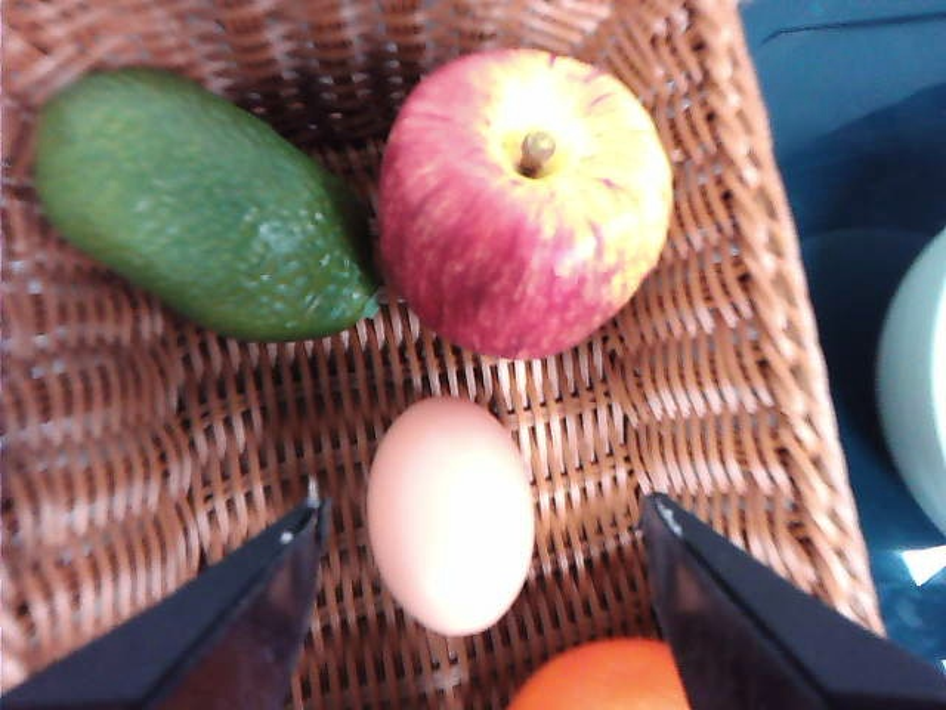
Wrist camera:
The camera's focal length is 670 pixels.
### the green avocado at x=169, y=184 or the basket at x=163, y=437 nearer to camera
the green avocado

### how wide is the red apple at x=526, y=195, more than 3cm?
yes

### I'm about to grab the green avocado at x=169, y=184. How wide is it?
4.6cm

### The red apple at x=526, y=195 and the egg at x=451, y=518: which is further from the camera?
the egg

